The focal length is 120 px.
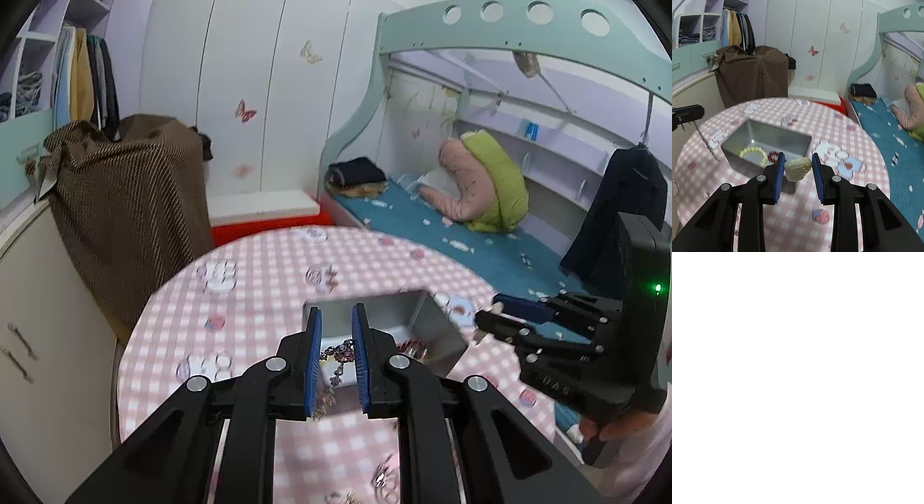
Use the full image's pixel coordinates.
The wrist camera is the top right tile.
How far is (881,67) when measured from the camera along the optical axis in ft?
3.753

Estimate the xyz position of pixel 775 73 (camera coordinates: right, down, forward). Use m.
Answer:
(-0.181, -0.424, 0.889)

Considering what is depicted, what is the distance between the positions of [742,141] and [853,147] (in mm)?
274

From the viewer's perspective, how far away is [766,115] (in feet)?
1.244

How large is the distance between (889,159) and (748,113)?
2.773 feet

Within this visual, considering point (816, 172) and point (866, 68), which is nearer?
point (816, 172)

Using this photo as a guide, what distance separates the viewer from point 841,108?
125.9 cm

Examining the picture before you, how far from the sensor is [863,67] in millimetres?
1207

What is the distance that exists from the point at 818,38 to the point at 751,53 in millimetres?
804

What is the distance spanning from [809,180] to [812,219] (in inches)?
3.04

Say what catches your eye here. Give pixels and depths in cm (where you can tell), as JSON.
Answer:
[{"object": "pale carved pendant", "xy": [798, 168], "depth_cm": 11.3}, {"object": "cream bead bracelet", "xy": [753, 152]}, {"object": "red bead bracelet", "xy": [773, 156]}]

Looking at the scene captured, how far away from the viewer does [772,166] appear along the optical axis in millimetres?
96

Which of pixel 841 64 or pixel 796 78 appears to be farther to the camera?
pixel 796 78

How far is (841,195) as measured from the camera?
0.060m

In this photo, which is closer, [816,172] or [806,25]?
[816,172]

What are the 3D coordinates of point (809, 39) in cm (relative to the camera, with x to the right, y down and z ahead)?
(13.6, -102.7, 114.5)

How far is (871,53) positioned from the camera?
1080 millimetres

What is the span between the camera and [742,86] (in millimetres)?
808
